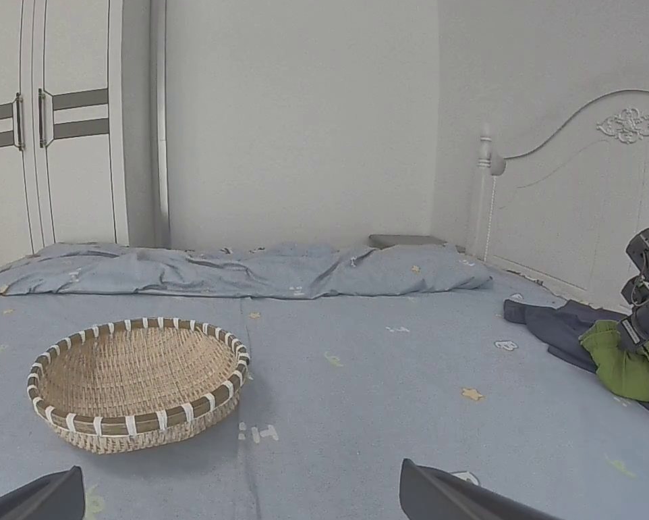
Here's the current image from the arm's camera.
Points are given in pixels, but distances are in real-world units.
How far from the spot at pixel (x=60, y=331) is the spot at pixel (x=100, y=491)?
44.5 cm
In this picture, how far from the camera is the spot at pixel (x=281, y=430)?
38.5 cm
What's the depth to the spot at pixel (x=140, y=161)?
144.5 cm
Guess how far the spot at pixel (x=210, y=161) is from the lens.
176.7 cm
From the camera, how far is the spot at pixel (x=183, y=1)?
153.7 cm
The spot at pixel (x=60, y=331) or the spot at pixel (x=100, y=491), which one's closer?
The spot at pixel (x=100, y=491)
